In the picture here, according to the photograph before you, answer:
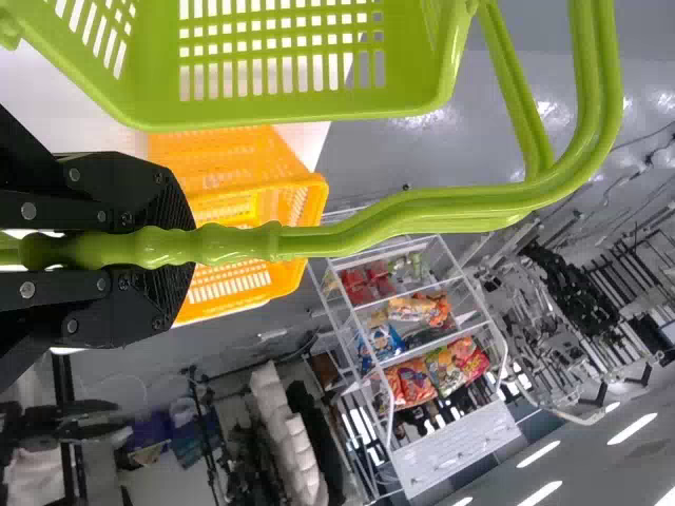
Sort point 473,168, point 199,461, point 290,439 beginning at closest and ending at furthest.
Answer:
1. point 473,168
2. point 290,439
3. point 199,461

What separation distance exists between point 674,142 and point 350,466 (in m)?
4.287

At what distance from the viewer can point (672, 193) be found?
5.498 metres

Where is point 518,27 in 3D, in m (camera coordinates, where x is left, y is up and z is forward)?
(-0.794, 0.968, 1.794)

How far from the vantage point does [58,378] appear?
1.850 m

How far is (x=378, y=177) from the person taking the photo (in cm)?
232.8

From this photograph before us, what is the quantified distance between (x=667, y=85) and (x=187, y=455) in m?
5.111

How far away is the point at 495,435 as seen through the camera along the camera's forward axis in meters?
2.026

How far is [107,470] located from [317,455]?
1.757 m

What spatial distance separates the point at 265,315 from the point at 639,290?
675.5 centimetres

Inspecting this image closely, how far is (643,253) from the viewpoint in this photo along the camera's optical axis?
734.0 cm

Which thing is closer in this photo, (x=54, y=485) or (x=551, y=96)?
(x=54, y=485)

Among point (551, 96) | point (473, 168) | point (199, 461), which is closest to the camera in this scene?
point (551, 96)

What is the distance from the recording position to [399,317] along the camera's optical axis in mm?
2126

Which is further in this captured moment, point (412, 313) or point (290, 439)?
point (290, 439)

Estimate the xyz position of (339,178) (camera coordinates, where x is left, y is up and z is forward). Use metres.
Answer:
(-0.013, 0.371, 2.189)

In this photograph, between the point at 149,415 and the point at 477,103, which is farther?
the point at 149,415

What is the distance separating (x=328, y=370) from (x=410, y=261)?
2327 millimetres

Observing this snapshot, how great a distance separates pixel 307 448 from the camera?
3309 millimetres

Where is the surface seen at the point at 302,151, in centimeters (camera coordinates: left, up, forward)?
(6.9, 19.6, 83.0)

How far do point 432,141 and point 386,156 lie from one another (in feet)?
0.927

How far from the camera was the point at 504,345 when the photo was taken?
2034 mm

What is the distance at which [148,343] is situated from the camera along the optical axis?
9.386ft
